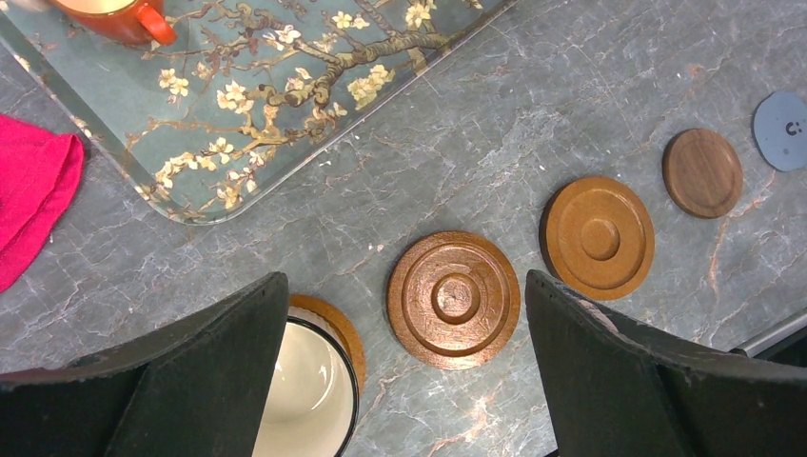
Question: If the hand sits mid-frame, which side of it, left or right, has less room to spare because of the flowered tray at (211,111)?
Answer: left

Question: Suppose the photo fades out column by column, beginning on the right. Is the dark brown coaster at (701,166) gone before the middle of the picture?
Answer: yes

